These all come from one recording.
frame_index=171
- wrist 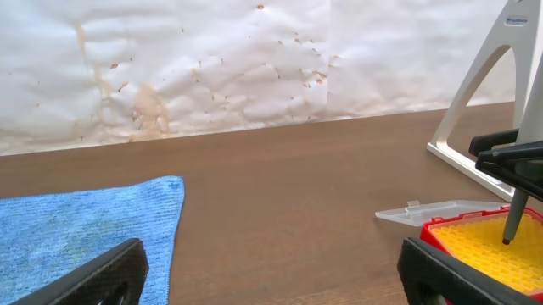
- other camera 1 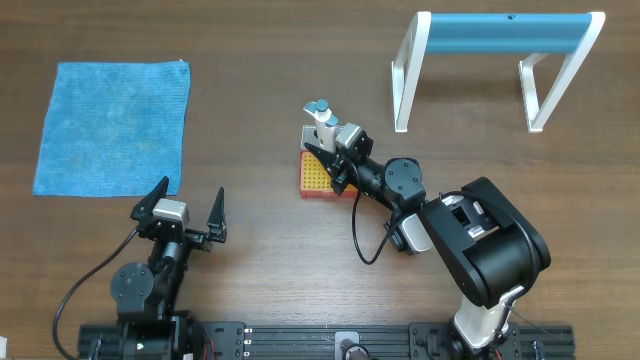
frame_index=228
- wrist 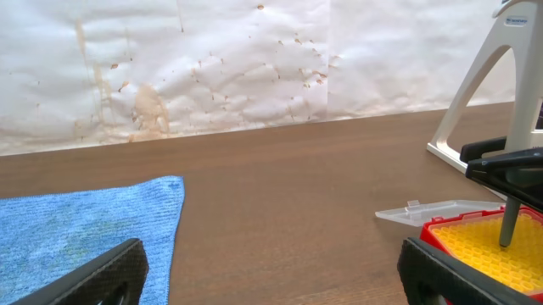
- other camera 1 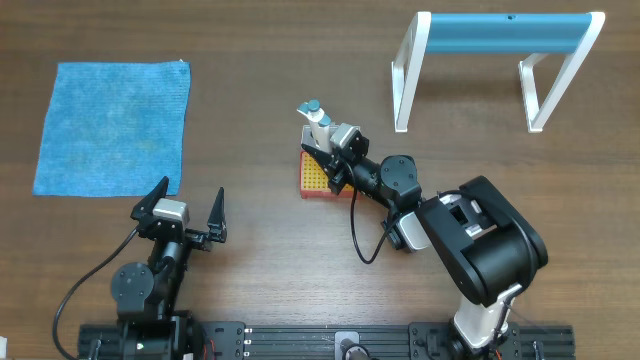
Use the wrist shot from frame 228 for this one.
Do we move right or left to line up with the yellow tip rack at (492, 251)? Right, judging by the image.
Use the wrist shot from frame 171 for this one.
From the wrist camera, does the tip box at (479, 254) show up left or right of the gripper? Right, that's it.
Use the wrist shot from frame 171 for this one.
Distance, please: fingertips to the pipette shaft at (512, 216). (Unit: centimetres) The pipette shaft at (512, 216) is 26.2 centimetres away.
